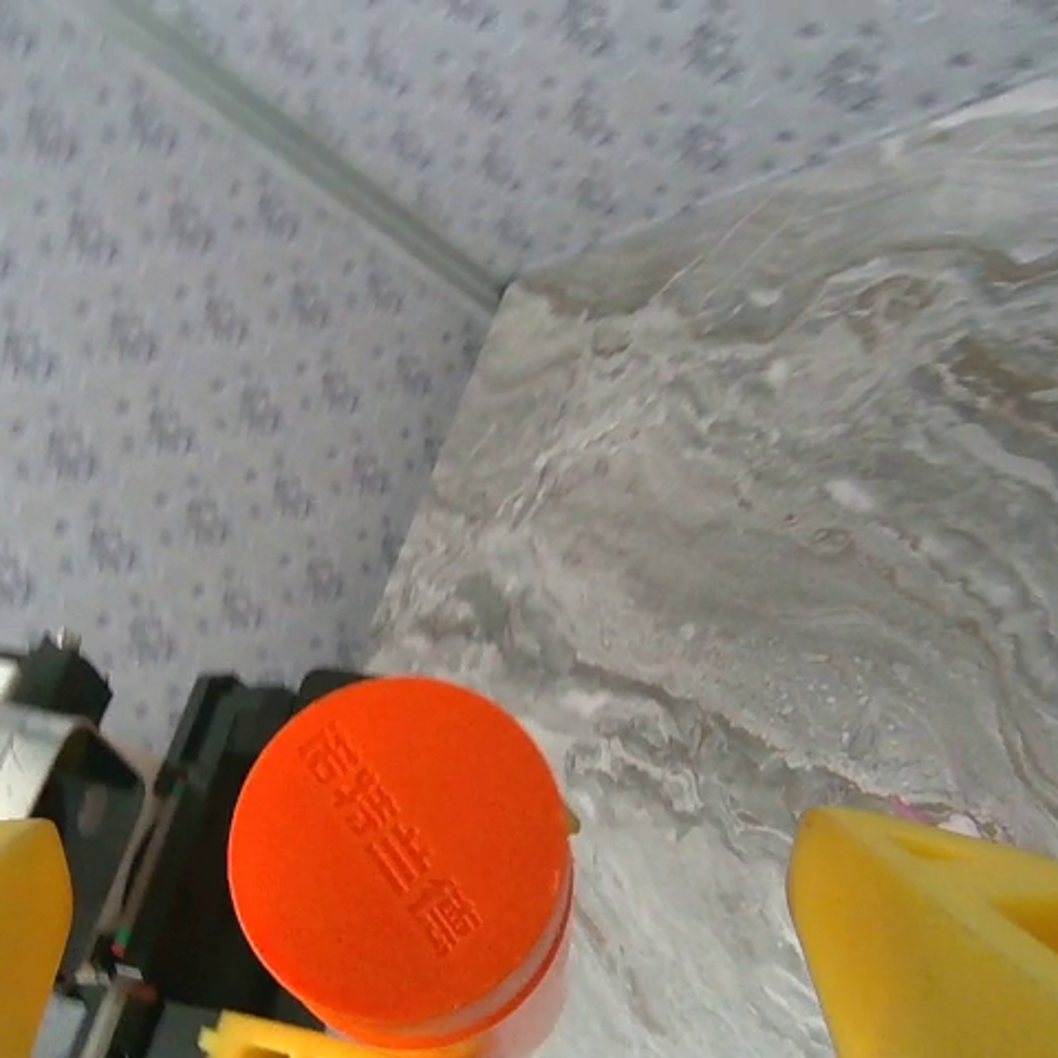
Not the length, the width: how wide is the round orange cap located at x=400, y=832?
approximately 4.8 cm
